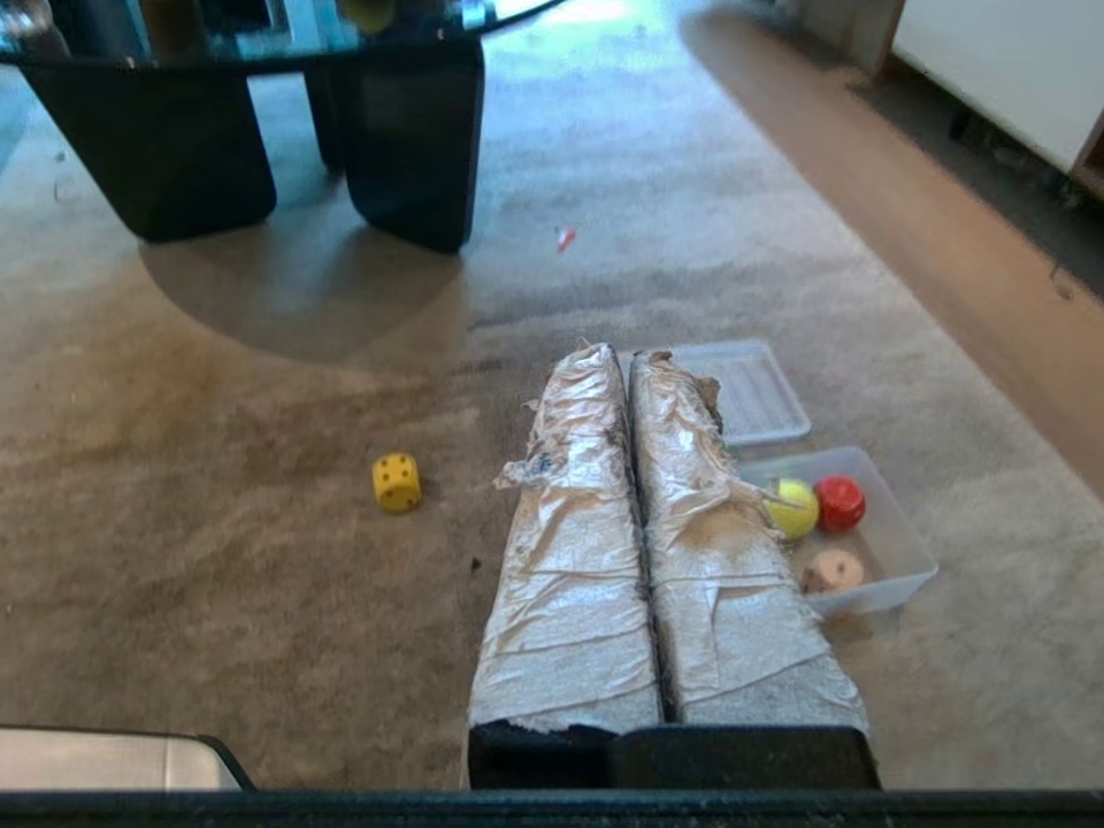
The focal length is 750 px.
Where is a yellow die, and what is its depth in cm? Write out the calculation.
Pixel: (396, 469)
Endpoints: (392, 453), (400, 512)
Apparent span = √((400 − 392)² + (512 − 453)²) = 60 px
Actual span ≈ 7.0 cm
Distance = focal length × actual span ÷ apparent span = 750 × 7.0 ÷ 60 = 87.5 cm
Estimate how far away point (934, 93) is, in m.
1.765
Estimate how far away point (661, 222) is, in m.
1.337
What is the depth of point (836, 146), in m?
1.567
